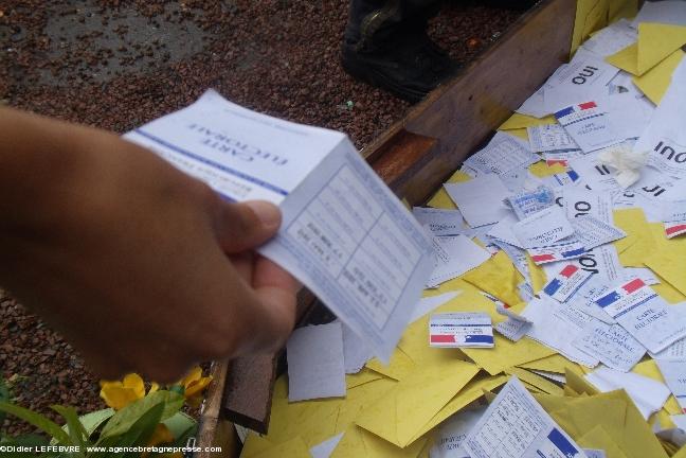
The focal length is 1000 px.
What's the actual width across the scattered paper at pixel (316, 363), in cm?
It's about 8.4 centimeters across.
Q: distance between the green leaf at pixel (140, 410) and the yellow envelope at pixel (415, 401), in cm?
They're about 29.2 centimeters apart.
